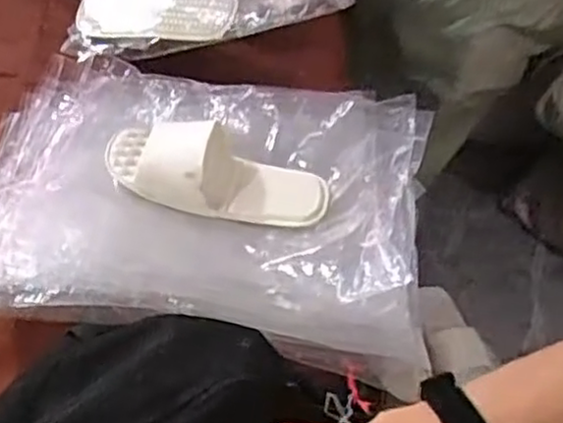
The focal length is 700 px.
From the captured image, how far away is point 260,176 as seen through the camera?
2.436ft

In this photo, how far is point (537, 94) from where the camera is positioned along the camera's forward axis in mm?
1747

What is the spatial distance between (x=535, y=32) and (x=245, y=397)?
1098 millimetres

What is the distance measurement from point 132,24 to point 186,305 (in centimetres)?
42.7

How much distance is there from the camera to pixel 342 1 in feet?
2.679

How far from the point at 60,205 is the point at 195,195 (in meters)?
0.133

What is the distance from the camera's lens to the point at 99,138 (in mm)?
739

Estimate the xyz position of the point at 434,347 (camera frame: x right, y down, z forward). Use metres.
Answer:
(0.306, 0.285, 1.570)

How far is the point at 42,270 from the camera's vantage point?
585mm

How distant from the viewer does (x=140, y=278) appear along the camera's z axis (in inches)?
23.22

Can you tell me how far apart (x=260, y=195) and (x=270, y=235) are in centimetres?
5.2

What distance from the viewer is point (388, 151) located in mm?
748

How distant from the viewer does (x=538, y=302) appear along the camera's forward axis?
1740 mm

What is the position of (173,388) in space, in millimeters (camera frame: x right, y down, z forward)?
(-81, 132, 516)

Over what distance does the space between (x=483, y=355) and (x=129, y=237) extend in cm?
107.9

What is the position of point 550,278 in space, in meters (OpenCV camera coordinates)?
(0.586, 0.152, 1.752)

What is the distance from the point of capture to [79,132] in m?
0.733

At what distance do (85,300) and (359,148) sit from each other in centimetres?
32.8
